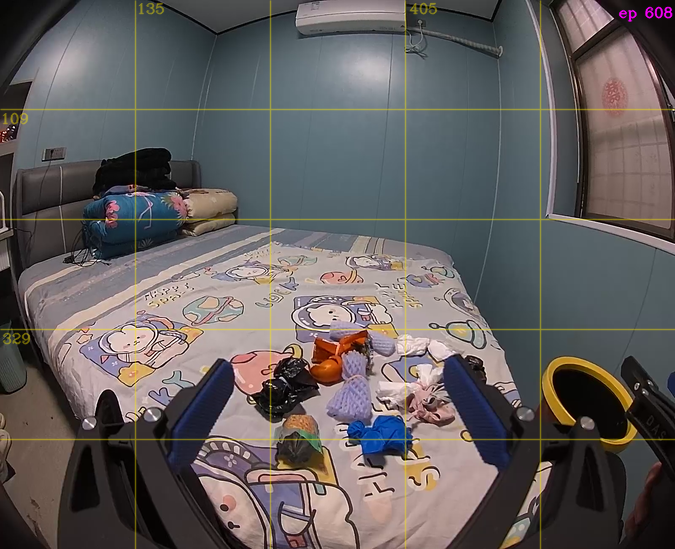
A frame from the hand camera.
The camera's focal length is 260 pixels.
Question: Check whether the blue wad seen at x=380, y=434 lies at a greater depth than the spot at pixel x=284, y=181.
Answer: no

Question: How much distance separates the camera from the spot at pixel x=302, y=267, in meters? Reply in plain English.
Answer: From the viewpoint of this photo, the spot at pixel x=302, y=267 is 1.059 m away.

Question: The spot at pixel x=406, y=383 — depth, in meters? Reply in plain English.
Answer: The spot at pixel x=406, y=383 is at a depth of 0.414 m.

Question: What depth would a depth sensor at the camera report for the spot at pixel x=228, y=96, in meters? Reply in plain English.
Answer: The depth at the spot at pixel x=228, y=96 is 1.777 m.

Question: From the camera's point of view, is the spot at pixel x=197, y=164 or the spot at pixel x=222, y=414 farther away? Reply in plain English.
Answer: Of the pair the spot at pixel x=222, y=414 and the spot at pixel x=197, y=164, the one farther out is the spot at pixel x=197, y=164.

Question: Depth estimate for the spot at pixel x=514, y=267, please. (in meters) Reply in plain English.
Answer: In camera coordinates, the spot at pixel x=514, y=267 has a depth of 1.175 m.

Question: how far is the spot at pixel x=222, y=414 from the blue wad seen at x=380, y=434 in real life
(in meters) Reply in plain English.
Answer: The spot at pixel x=222, y=414 lies at a distance from the blue wad seen at x=380, y=434 of about 0.229 m.

